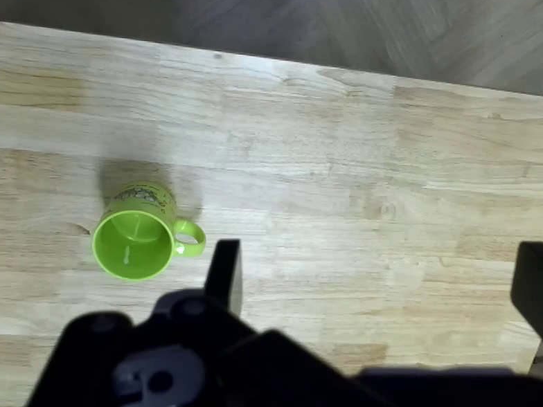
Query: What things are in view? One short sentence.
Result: A green mug, a wooden tabletop, a grey floor and black gripper parts are in view.
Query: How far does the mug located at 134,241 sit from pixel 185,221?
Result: 6.9 centimeters
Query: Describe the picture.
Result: A lime-green mug sits on a light wooden tabletop, with black gripper parts at the bottom and right edges and a grey floor beyond the table.
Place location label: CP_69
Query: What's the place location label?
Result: CP_69
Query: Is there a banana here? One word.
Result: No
